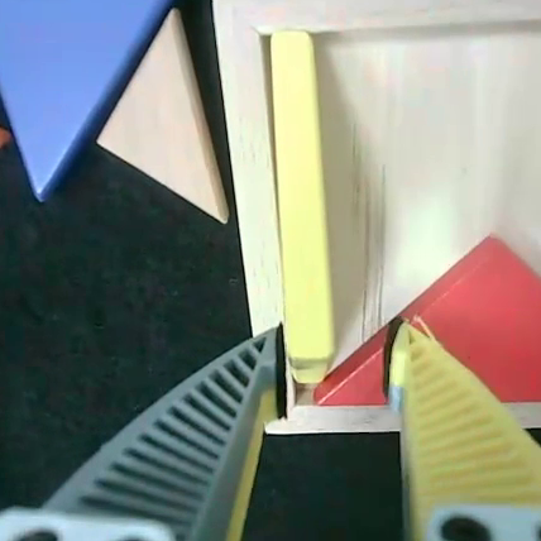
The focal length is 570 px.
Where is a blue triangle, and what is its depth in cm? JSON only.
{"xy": [76, 52], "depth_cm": 12.1}
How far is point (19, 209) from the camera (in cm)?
14.4
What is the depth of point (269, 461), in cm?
17.8
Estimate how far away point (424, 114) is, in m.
0.129
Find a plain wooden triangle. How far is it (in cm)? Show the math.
Position in the image: (172, 125)
Endpoints: (97, 141), (204, 115)
Span in pixels = sqrt((204 - 97)^2 + (141 - 115)^2) = 110 px
Actual span ≈ 2.5 cm
Distance = focal length * actual span / span in pixels = 570 * 2.5 / 110 = 13.0 cm
